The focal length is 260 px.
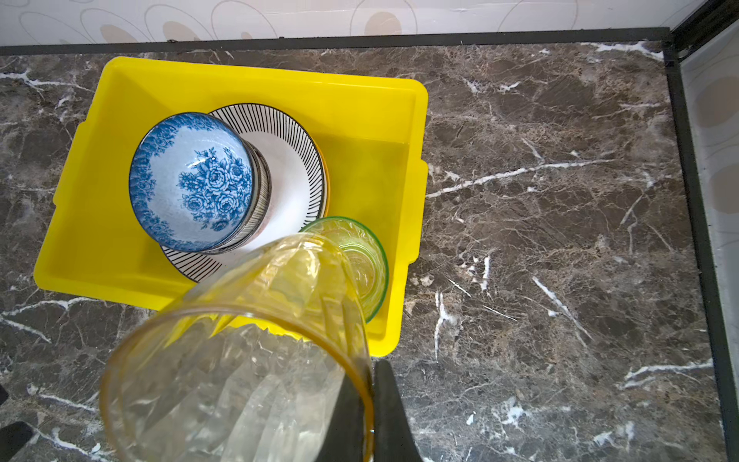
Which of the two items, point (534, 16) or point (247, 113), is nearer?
point (247, 113)

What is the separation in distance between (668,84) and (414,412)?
501 mm

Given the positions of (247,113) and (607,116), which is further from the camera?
(607,116)

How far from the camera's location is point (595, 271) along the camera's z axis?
301mm

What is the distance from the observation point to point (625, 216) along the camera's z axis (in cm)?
30.9

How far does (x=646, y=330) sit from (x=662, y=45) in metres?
0.351

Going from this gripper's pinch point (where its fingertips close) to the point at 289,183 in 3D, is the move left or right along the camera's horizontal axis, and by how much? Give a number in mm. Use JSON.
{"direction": "left", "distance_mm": 96}

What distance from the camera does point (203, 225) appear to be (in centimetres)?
26.9

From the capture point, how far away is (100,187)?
11.46 inches

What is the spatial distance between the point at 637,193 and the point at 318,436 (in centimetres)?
42.2

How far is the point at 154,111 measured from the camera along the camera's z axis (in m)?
0.339

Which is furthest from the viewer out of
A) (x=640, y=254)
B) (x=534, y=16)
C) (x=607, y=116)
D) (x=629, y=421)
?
(x=534, y=16)

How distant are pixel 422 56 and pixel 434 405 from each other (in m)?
0.424

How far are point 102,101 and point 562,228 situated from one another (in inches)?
21.38

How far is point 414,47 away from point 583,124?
244 millimetres

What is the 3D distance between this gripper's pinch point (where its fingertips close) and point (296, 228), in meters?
0.228

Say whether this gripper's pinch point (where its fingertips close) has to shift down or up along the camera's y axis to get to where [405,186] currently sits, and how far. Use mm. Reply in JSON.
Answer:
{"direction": "up", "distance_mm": 86}

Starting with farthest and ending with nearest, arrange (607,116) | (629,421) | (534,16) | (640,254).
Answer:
1. (534,16)
2. (607,116)
3. (640,254)
4. (629,421)

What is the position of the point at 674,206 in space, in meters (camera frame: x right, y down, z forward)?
(0.361, -0.024, 0.306)

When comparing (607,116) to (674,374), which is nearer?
(674,374)

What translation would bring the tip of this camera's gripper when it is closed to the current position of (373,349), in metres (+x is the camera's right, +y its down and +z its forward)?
(0.004, 0.044, 0.122)

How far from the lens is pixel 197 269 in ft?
0.943

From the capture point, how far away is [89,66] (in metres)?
0.418

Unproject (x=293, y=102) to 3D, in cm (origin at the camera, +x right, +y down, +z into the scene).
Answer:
(-8.7, -13.6, 29.8)

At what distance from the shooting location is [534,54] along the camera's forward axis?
356mm

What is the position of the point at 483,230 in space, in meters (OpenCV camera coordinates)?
(0.141, 0.003, 0.321)

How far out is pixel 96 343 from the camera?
339mm
